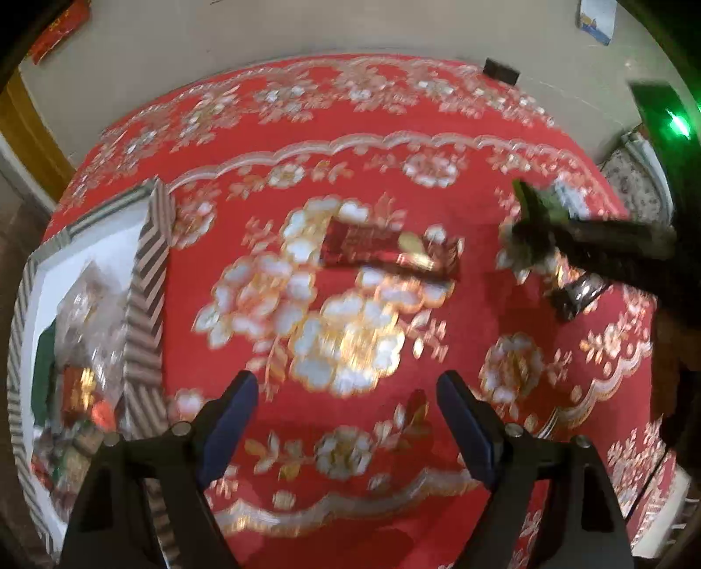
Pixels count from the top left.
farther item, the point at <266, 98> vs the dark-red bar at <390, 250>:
point at <266, 98>
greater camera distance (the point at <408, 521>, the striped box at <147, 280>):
striped box at <147, 280>
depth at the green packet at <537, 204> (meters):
0.141
